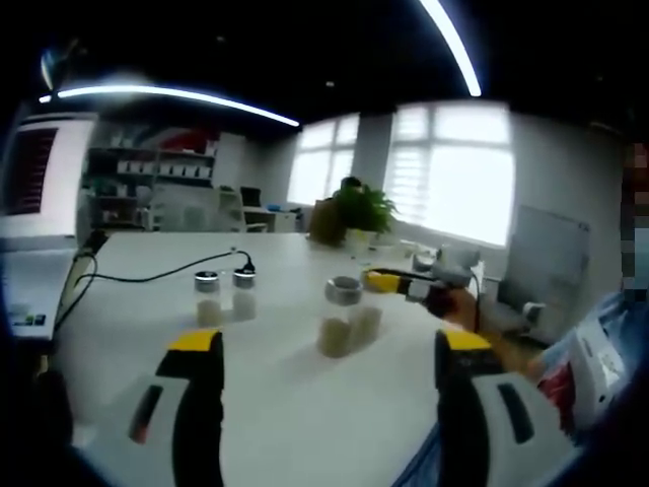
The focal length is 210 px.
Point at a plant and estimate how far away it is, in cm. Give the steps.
Position in the image: (366, 210)
Endpoints: (335, 202), (393, 212)
Size in pixels = √((393 - 335)² + (212 - 202)²) = 59 px
True size ≈ 31.8 cm
Distance = focal length · true size / size in pixels = 210 · 31.8 / 59 = 113.2 cm
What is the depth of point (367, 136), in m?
2.989
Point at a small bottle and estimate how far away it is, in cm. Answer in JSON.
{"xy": [206, 279], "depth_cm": 29.6}
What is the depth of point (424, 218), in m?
2.432
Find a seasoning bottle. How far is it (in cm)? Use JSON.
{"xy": [343, 291], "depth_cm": 28.4}
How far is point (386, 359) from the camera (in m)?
0.305
